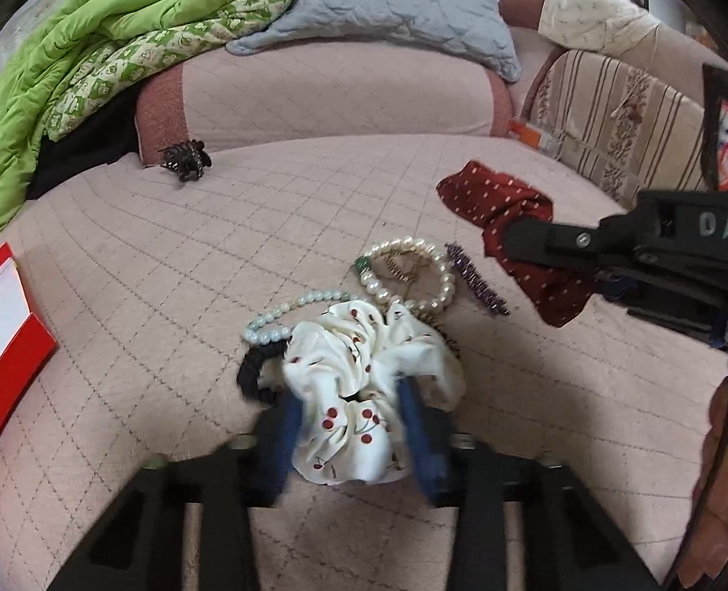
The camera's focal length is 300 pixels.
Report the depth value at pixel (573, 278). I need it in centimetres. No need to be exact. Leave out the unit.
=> 10
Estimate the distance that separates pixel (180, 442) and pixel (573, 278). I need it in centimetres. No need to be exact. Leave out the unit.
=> 19
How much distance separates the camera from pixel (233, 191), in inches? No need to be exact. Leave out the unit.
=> 11
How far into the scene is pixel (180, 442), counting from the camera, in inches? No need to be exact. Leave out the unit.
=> 4
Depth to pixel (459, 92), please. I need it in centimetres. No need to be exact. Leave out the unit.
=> 50
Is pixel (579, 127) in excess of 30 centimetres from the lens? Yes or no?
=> Yes
